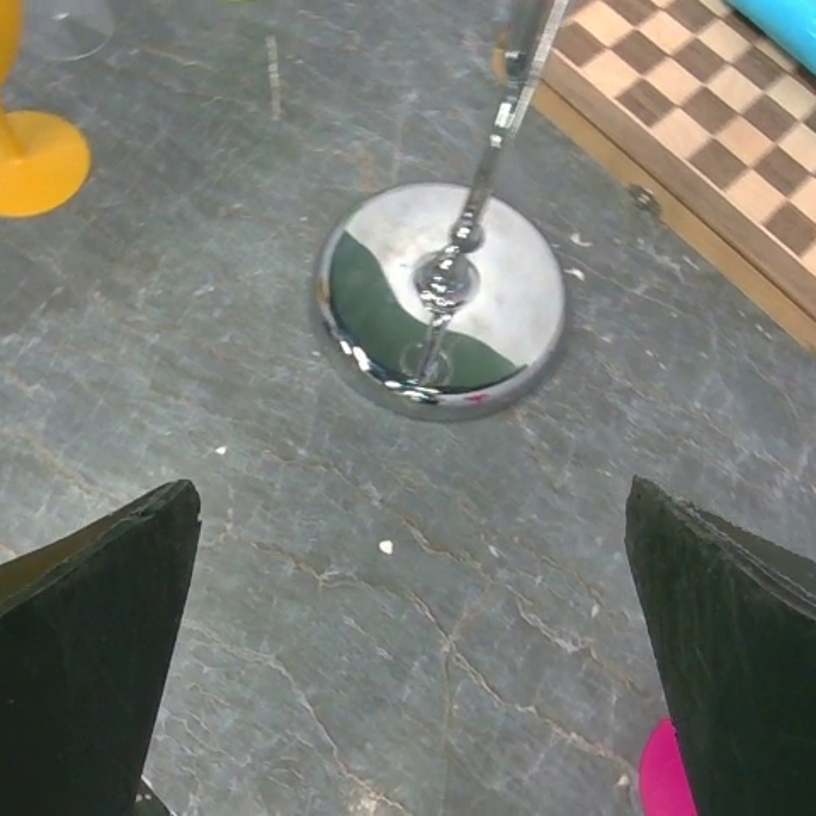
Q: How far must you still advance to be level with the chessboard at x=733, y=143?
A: 34.8cm
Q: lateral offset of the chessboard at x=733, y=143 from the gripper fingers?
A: 20.4cm right
